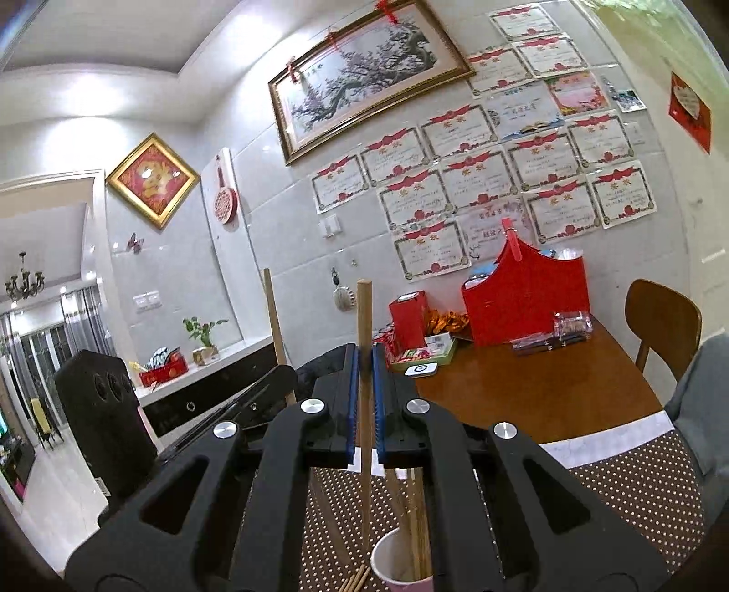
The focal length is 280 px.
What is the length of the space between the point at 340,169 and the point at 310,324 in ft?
2.568

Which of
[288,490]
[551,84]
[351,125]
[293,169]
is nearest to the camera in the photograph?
[288,490]

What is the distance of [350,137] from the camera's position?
1.115m

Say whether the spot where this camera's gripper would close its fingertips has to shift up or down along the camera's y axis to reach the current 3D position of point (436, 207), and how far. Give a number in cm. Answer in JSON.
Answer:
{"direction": "up", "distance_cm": 31.6}

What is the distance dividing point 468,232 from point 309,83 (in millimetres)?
1056

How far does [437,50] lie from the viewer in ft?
2.735

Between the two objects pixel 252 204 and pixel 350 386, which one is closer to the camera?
pixel 350 386

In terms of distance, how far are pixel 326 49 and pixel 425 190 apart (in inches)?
36.24

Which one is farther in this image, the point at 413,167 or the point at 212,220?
the point at 212,220

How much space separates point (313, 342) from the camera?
1437 millimetres

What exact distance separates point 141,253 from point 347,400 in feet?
5.487

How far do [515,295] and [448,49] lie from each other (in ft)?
3.250

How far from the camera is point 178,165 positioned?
145.1cm

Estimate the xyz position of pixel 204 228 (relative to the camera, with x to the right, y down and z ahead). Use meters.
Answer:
(-1.060, -0.342, 1.600)

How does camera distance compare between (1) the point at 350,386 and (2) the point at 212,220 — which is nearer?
(1) the point at 350,386

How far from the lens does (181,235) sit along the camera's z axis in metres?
1.441

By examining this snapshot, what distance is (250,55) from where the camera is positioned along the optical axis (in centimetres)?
120.6

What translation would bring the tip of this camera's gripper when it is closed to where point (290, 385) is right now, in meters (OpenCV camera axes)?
(-0.051, 0.032, 0.041)

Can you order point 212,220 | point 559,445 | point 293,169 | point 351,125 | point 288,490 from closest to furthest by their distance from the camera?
1. point 288,490
2. point 559,445
3. point 351,125
4. point 293,169
5. point 212,220

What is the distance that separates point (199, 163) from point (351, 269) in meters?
1.405

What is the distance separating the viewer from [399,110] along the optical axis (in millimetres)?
991

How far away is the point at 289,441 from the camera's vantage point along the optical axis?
61 mm

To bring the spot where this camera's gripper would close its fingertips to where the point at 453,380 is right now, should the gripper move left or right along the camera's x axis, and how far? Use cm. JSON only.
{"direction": "right", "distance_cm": 23.4}

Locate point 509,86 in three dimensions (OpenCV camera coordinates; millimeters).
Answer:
(541, -736, 768)

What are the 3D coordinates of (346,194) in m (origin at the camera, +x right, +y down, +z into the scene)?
(-0.086, -0.378, 1.182)

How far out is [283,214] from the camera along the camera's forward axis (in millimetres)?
1365

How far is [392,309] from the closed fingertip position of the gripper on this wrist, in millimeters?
903
